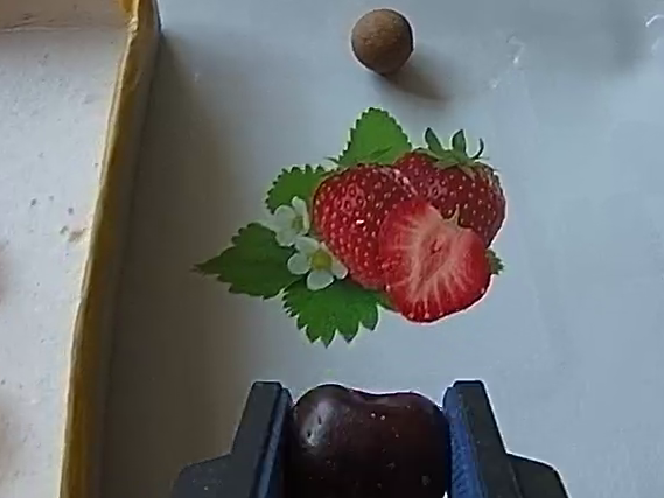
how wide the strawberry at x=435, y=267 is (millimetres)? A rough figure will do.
32mm
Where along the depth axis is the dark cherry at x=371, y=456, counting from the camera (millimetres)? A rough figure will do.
105mm
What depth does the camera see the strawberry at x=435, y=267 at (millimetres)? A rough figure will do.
216mm
